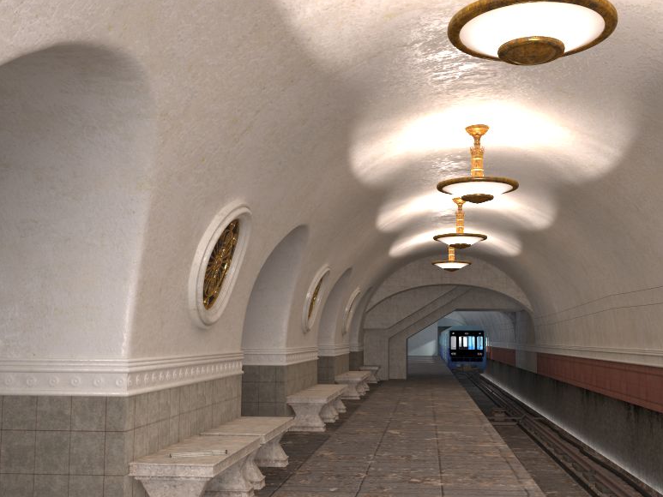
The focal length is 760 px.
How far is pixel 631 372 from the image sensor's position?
12.7 metres

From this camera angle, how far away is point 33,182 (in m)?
5.21

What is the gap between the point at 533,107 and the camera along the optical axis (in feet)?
27.8

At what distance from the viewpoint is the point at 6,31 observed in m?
3.19

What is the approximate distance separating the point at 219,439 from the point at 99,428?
147cm

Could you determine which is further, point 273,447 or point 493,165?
point 493,165

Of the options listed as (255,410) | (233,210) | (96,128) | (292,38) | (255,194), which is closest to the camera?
(96,128)

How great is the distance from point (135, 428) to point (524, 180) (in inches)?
321

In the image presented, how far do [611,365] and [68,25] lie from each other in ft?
42.2

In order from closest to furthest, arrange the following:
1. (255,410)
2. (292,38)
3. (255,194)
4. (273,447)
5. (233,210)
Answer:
(292,38)
(233,210)
(255,194)
(273,447)
(255,410)

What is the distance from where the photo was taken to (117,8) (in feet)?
12.3

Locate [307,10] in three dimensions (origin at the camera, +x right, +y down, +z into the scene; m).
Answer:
(-0.16, -1.60, 5.18)

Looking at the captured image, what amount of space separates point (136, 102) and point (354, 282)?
13331 mm

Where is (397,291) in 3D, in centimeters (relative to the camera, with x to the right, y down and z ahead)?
(207, 136, 2368)

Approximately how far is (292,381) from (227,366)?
3.90 metres

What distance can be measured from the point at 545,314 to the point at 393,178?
11.4 metres

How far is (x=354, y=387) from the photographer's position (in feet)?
56.2

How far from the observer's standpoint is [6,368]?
17.8 feet

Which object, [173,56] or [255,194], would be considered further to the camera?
[255,194]

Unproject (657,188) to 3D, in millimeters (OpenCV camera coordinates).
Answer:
(3833, -703, 8801)

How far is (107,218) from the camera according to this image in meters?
5.30

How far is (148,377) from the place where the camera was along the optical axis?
18.9 ft

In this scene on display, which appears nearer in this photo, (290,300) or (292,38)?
(292,38)
